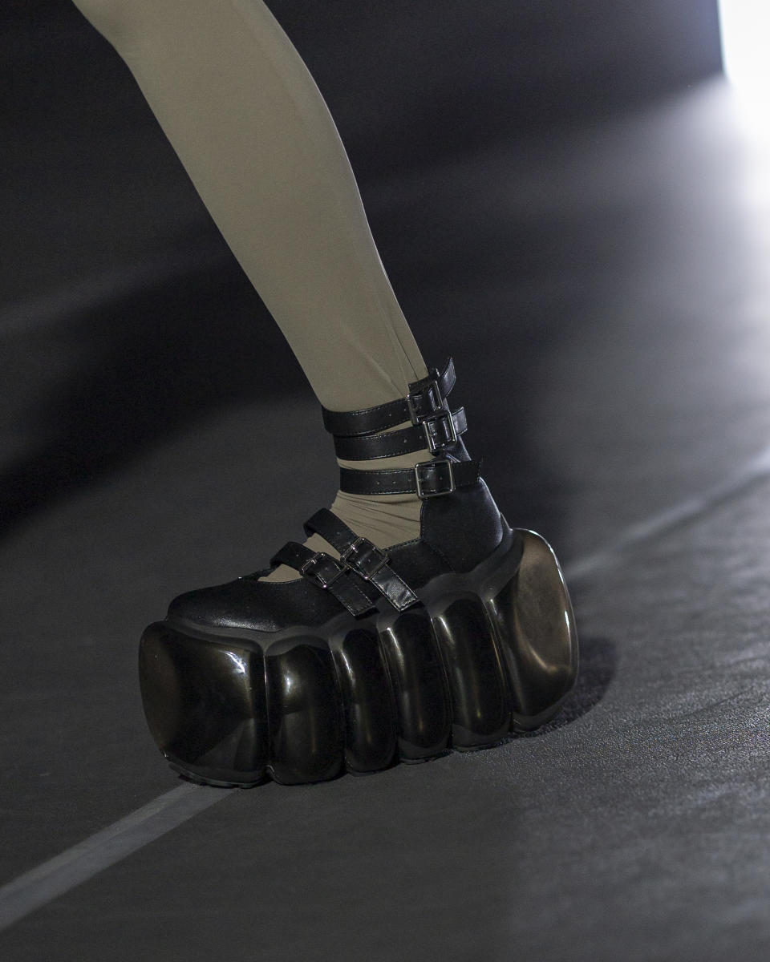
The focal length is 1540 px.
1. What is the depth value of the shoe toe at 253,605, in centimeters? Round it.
Around 105 centimeters.
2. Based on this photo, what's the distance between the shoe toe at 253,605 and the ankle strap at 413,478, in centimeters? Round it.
Around 15 centimeters.
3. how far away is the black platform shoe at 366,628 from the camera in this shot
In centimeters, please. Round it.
Around 106 centimeters.
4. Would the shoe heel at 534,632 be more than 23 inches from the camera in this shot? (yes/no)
Yes.
